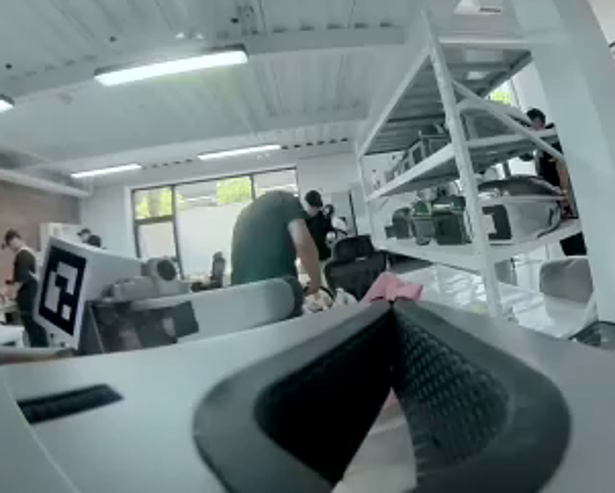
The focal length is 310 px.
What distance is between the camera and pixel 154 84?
2752 millimetres

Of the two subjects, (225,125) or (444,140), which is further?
(225,125)

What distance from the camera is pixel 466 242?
4.378 feet

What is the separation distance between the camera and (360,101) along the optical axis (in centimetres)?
361.7

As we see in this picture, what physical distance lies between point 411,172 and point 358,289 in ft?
3.328

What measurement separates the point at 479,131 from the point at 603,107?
499mm

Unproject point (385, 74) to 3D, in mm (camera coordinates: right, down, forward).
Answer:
(768, -1793, 2824)

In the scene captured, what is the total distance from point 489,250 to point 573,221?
1.642ft

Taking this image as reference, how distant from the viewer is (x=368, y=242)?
7.376ft

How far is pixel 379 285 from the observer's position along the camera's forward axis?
6.403 ft

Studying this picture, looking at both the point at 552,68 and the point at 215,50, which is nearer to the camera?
the point at 552,68

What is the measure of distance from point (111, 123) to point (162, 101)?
101.3 cm

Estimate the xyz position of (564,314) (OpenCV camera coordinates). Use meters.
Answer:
(1.087, 0.388, 1.110)

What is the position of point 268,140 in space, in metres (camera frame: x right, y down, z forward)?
(-0.629, -1.544, 4.516)

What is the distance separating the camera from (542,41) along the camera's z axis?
734mm

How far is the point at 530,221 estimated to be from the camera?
3.140 feet

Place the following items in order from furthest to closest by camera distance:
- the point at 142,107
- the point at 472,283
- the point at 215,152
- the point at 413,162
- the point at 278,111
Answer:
the point at 215,152 → the point at 278,111 → the point at 142,107 → the point at 472,283 → the point at 413,162

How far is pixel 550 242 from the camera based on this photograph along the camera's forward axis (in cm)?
94.1

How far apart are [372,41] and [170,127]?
2.990 metres

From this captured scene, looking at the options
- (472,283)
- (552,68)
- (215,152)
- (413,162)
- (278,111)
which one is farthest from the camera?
(215,152)

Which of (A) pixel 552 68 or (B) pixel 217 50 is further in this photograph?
(B) pixel 217 50

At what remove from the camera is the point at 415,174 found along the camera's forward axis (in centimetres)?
135.5

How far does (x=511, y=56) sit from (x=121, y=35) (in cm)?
266.8
